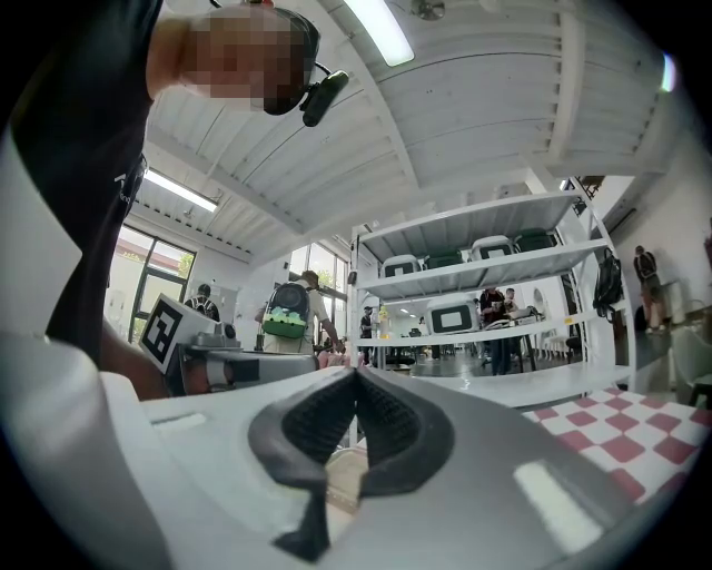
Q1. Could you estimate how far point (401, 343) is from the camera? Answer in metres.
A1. 1.021

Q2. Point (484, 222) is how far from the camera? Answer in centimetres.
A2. 113.7

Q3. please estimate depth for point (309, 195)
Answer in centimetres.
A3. 225.5

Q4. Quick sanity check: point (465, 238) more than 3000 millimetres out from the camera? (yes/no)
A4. no

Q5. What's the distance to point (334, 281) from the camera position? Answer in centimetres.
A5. 726.6

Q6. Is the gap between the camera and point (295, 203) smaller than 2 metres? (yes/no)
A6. no

